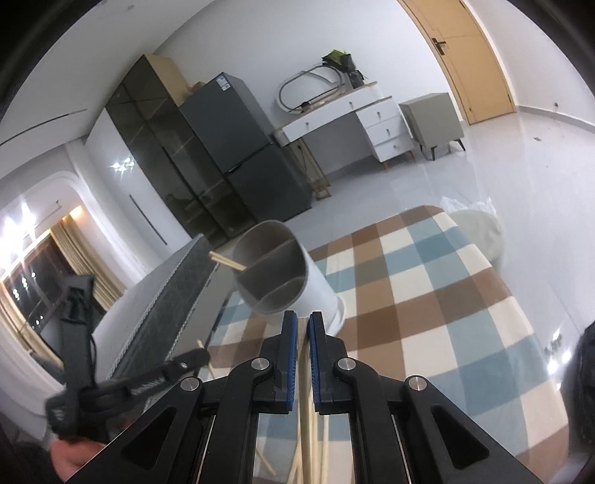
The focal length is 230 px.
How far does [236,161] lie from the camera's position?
169.4cm

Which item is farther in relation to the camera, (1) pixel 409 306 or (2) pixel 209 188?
(2) pixel 209 188

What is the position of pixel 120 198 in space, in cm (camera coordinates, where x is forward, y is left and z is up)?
(206.5, 222.3, 72.8)

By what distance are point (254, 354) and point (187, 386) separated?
36.2cm

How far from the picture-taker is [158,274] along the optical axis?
3.690ft

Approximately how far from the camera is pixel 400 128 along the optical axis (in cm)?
150.5

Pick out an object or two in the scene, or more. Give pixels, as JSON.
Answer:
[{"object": "chopstick", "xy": [305, 410]}]

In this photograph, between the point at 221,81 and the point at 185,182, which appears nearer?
the point at 221,81

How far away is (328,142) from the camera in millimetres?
2068

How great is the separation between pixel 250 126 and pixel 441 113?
1447mm

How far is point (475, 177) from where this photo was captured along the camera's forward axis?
1.00m

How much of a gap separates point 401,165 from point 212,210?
1.78 meters

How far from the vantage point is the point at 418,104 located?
1201 millimetres

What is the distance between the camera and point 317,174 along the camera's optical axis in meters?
2.15

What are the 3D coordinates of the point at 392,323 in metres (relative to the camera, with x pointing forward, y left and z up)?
(0.296, -0.125, -0.091)

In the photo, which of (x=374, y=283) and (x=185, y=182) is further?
(x=185, y=182)

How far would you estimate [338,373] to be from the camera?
7.2 centimetres

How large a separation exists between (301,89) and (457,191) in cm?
164.5
